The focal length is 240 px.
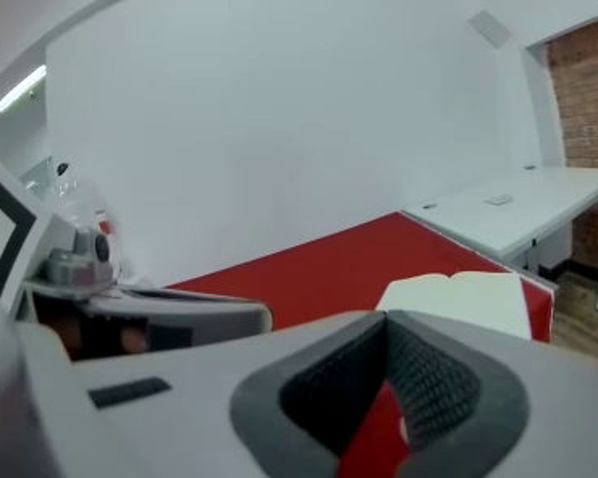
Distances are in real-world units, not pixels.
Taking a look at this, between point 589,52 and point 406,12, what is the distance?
3.136 feet

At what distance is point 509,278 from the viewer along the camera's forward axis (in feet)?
1.208

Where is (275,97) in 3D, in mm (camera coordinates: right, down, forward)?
(-126, -572, 936)

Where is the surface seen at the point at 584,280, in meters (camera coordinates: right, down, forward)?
(1.656, 0.366, 0.845)

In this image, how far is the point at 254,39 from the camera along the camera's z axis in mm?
872

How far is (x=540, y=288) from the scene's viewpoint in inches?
12.14

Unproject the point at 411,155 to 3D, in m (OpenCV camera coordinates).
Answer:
(0.493, -0.372, 0.972)

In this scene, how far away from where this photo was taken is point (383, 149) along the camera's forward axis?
971 mm

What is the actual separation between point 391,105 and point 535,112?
79.9 cm

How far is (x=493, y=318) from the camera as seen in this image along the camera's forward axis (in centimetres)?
32.1

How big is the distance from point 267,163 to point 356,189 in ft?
1.287

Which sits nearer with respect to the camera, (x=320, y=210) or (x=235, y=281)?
(x=235, y=281)

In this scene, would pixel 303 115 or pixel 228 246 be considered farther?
pixel 228 246

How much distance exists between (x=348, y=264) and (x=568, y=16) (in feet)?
4.687

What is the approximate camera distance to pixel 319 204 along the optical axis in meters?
1.049

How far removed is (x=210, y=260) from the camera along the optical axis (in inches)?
44.50

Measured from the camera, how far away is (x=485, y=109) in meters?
0.877

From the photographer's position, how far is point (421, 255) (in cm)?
62.5

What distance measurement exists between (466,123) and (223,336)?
4.235 feet

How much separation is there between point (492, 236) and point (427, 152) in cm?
60.0
